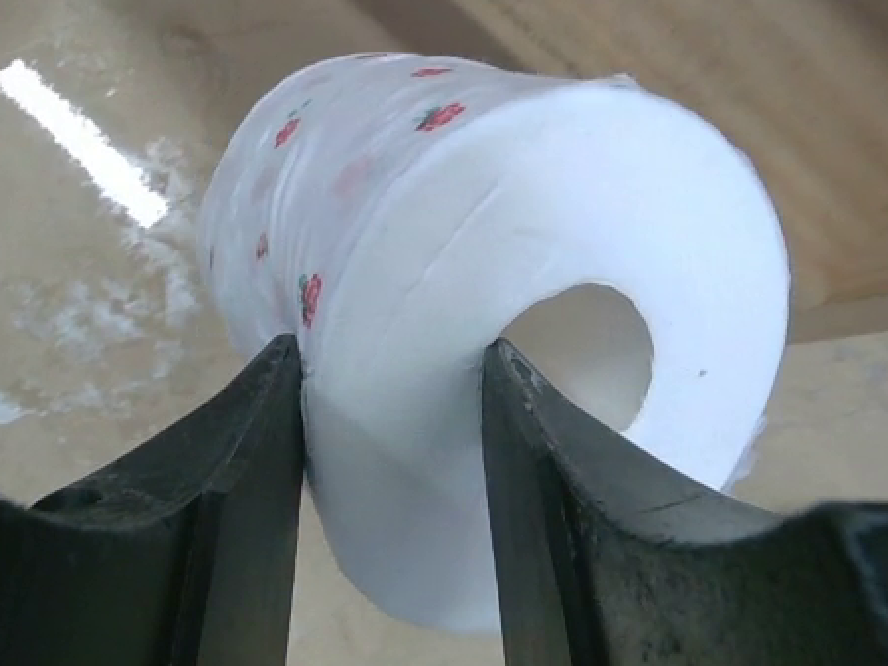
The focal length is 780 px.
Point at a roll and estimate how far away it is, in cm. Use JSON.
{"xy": [407, 207], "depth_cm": 12.3}
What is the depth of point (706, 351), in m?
0.152
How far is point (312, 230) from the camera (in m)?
0.141
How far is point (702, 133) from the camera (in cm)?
13.6
